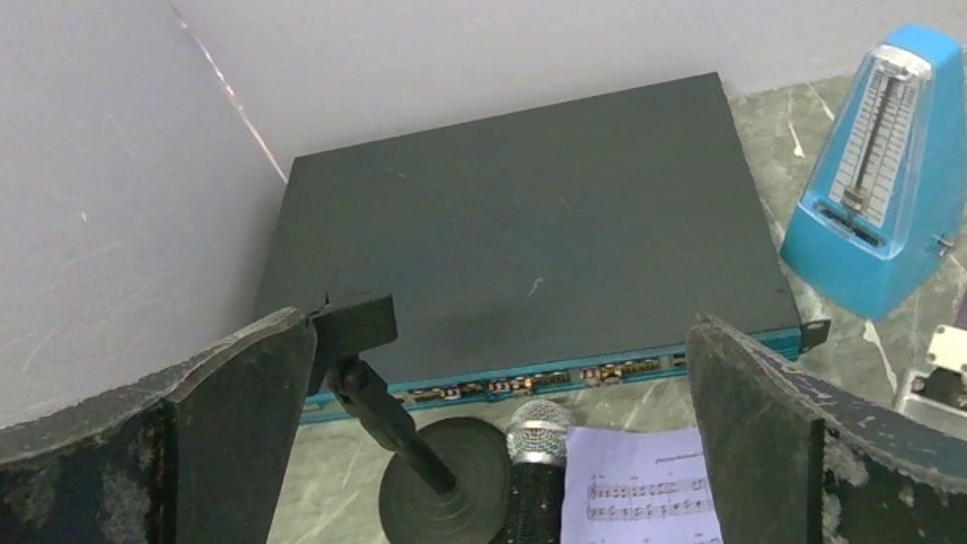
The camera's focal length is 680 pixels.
Input: If I push the blue metronome at [879, 176] from its right side, will it move toward the centre or away from the centre of the photo?
Output: toward the centre
Input: If you swept your eyes up from the bottom edge of the picture, which of the blue metronome at [879, 176] or the black microphone at [536, 522] would you come to first?
Output: the black microphone
Input: Which direction would be a mistaken instruction for sliding from the black microphone at [536, 522] over to the blue metronome at [879, 176] in this image, right or left?
Output: left
